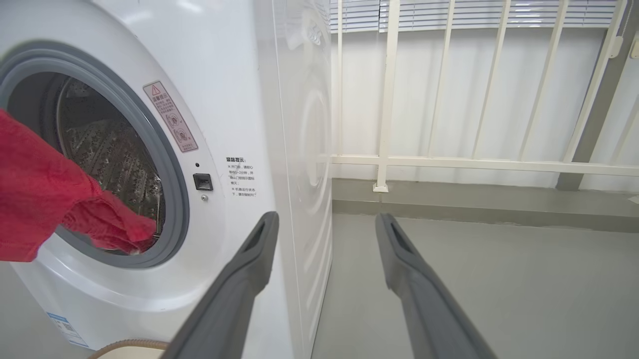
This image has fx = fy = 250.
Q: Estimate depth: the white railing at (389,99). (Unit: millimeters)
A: Approximately 1093 millimetres.
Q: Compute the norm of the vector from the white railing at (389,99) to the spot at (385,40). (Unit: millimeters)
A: Approximately 271 millimetres.
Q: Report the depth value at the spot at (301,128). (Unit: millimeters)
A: Approximately 374 millimetres.
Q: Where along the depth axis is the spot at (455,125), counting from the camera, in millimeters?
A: Approximately 1174 millimetres.
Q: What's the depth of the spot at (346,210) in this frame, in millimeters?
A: Approximately 1210 millimetres.
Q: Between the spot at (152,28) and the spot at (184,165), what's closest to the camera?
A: The spot at (152,28).
